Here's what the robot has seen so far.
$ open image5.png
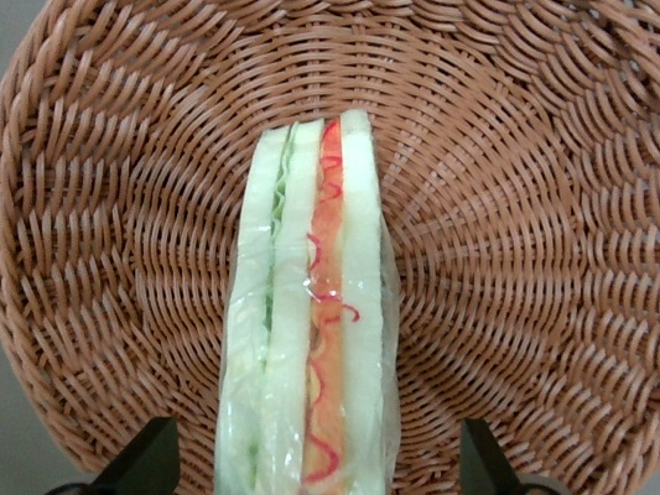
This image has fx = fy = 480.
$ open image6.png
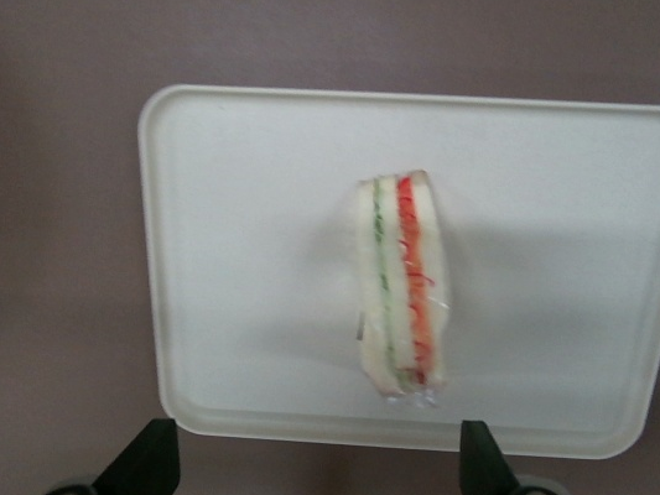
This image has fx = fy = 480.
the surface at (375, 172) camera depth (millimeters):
334
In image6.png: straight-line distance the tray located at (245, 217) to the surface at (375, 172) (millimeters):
99
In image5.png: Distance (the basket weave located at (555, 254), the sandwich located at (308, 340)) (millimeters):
131
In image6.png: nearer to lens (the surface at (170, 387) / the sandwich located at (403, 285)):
sandwich located at (403, 285)
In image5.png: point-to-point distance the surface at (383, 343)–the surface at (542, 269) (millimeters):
107
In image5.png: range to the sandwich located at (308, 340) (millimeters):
145
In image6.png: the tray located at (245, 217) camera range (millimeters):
352
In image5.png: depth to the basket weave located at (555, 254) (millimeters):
213
